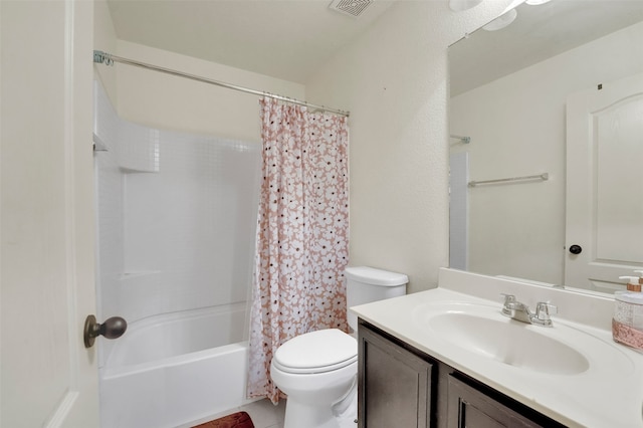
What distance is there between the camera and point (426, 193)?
1418mm

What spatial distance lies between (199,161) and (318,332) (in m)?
1.70

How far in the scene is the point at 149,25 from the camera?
6.02 feet

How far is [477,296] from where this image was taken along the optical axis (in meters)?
1.14

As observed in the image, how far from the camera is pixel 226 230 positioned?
2.38 m

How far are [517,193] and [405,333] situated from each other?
2.57 feet

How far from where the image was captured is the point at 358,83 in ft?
6.26

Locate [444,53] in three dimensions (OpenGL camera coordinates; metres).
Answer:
(0.61, 0.80, -1.33)

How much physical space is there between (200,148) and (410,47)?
1.75 meters

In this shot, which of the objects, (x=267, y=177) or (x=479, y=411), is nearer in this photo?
(x=479, y=411)

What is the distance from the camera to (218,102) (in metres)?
2.38

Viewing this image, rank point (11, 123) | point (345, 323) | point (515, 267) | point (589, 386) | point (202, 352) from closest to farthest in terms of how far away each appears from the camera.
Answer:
point (11, 123)
point (589, 386)
point (515, 267)
point (202, 352)
point (345, 323)

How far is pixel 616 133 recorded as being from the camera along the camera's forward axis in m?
0.86

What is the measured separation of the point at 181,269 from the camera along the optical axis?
7.16 ft

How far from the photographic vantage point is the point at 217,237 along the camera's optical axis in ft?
7.66

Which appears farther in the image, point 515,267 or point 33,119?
point 515,267

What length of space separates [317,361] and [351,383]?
0.71 feet

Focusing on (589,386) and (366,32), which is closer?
(589,386)

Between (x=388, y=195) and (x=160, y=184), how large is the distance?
1768 millimetres

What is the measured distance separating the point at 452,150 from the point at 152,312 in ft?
7.69

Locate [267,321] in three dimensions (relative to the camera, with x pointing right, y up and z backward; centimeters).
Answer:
(-34, -69, -171)

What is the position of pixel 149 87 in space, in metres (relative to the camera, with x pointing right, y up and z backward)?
(-1.37, 1.00, -2.12)

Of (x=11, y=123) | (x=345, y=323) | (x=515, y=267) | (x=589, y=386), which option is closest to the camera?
(x=11, y=123)
